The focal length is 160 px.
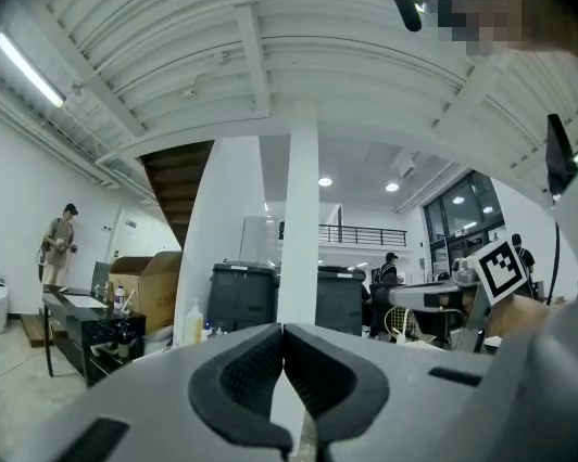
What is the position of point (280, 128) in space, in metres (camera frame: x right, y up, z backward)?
(-0.079, 1.072, -1.574)

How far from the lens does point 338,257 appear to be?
656.5 centimetres

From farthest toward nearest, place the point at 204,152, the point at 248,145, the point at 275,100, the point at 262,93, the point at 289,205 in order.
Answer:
the point at 248,145 > the point at 204,152 > the point at 275,100 > the point at 262,93 > the point at 289,205

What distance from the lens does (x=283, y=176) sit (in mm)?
5533

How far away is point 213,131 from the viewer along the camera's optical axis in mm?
1580

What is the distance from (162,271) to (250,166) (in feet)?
7.64

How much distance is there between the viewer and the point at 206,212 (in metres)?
1.47

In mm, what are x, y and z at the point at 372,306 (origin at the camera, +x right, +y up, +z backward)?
(1067, -945, -1829)

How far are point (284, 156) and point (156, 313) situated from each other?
489.7cm

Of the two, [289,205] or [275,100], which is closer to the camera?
[289,205]

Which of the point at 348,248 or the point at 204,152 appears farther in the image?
the point at 348,248

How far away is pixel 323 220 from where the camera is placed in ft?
24.39

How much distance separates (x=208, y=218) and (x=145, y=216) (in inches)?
131.39

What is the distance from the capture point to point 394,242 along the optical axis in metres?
6.64

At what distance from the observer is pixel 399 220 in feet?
22.66

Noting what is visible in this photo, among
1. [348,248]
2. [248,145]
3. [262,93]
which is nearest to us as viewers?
[262,93]

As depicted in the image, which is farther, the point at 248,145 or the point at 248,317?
the point at 248,145

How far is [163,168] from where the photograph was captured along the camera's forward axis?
2.15 m

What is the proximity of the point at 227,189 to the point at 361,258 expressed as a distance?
6.16 m

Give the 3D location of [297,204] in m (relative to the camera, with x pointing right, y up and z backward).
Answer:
(0.054, 0.177, -1.079)

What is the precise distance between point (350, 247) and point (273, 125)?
606.0cm

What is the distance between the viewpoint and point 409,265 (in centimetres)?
616.0

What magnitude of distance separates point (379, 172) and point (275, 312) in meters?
6.31
